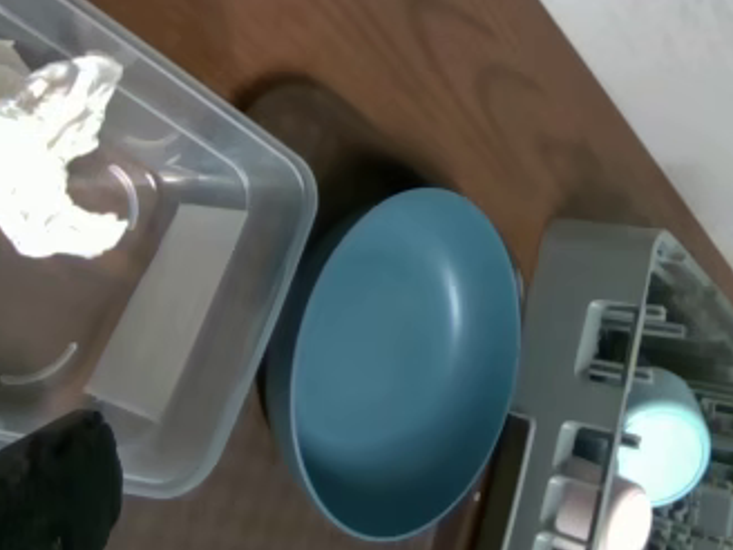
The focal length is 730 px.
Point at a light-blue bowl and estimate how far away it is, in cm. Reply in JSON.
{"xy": [392, 363], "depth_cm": 47.3}
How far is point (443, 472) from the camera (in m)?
0.462
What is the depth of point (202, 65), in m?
0.366
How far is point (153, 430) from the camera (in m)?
0.261
